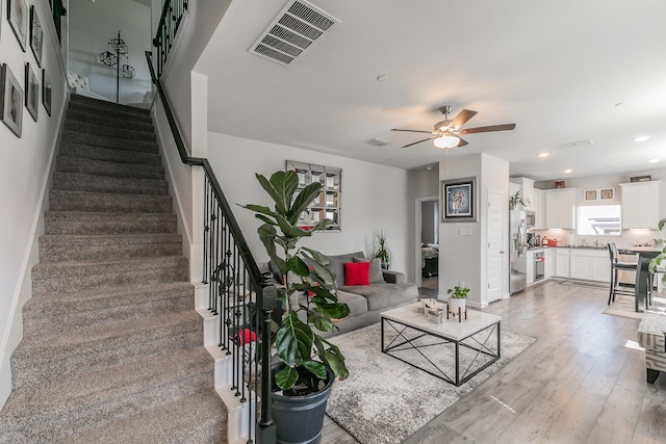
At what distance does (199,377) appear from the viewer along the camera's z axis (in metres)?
1.87

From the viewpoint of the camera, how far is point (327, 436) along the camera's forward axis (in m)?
2.05

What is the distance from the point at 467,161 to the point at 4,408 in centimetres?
598

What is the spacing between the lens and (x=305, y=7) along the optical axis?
5.99 feet

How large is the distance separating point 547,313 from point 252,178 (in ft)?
16.7

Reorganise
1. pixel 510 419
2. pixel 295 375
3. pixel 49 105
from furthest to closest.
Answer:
pixel 49 105
pixel 510 419
pixel 295 375

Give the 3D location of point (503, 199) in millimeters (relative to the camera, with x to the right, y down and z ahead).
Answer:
(3244, -436, 5809)

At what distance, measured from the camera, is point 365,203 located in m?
6.08

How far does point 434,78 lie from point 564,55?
944mm

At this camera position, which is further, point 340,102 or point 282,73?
point 340,102

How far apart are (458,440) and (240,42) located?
3.09 m

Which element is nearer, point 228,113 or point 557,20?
point 557,20

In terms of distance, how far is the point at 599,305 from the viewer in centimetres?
533

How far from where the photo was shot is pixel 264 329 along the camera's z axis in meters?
1.54

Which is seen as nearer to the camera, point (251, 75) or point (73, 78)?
point (251, 75)

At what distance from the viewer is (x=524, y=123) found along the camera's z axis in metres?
3.78

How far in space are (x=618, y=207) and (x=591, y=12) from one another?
7712 millimetres

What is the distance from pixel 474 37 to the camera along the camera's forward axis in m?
2.11

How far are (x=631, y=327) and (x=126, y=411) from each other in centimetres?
579

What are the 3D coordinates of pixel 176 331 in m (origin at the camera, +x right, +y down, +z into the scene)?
(-1.05, 0.73, 2.04)

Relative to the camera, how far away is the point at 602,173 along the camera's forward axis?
23.8 ft

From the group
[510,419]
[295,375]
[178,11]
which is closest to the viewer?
[295,375]

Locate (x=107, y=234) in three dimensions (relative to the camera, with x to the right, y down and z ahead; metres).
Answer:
(-1.98, 0.11, 2.67)
